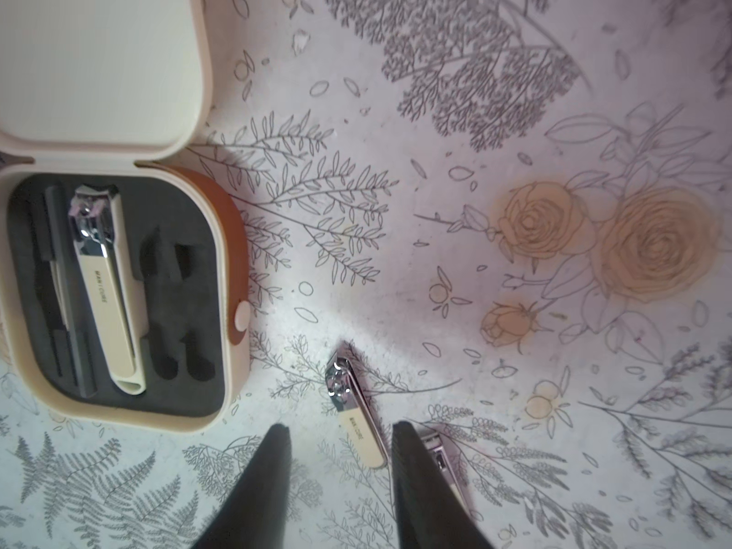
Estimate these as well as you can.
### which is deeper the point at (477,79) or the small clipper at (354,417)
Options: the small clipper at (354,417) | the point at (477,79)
the small clipper at (354,417)

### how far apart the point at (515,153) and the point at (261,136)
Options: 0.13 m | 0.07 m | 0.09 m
0.09 m

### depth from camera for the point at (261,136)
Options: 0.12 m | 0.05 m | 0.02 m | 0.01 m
0.12 m

